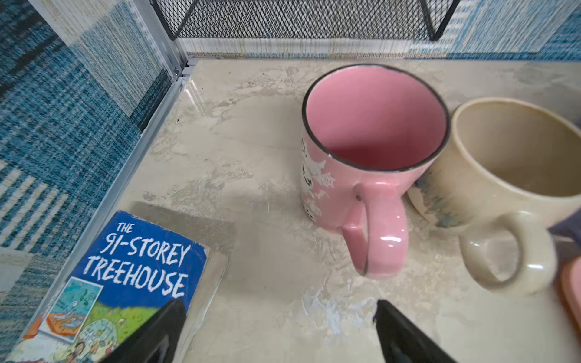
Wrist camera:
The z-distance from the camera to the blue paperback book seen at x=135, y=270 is 17.8 cm.
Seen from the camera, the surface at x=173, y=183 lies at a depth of 25.4 cm.
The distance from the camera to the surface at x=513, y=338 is 15.7 cm.
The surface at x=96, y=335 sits 15.5 cm from the camera.
